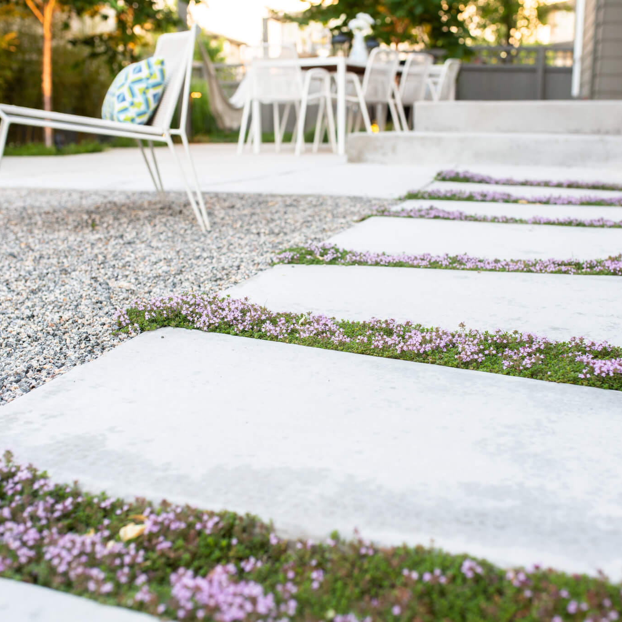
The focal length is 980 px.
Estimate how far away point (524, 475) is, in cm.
240.0
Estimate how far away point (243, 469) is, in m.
2.42
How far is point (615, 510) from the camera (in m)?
2.33
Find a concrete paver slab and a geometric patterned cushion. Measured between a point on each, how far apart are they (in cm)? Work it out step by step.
Concrete paver slab: pixel (543, 210), depth ~ 452.6 cm
Geometric patterned cushion: pixel (135, 92), depth ~ 436.2 cm
Offset in the image plane ~ 192.2 cm
Depth offset = 452.6 - 436.2 = 16.4 cm
Straight-line distance = sqrt(offset in the image plane**2 + depth offset**2) = sqrt(192.2**2 + 16.4**2) = 192.9 cm
